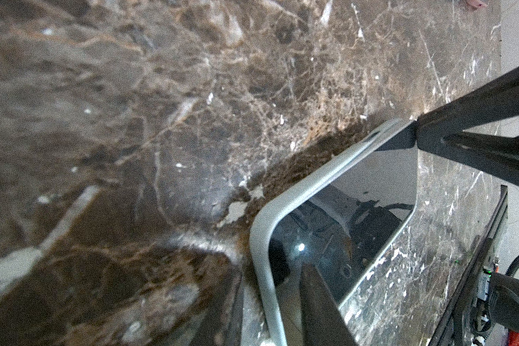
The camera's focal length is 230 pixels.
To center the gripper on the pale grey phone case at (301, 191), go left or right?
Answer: right
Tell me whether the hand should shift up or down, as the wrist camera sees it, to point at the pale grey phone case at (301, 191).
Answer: up
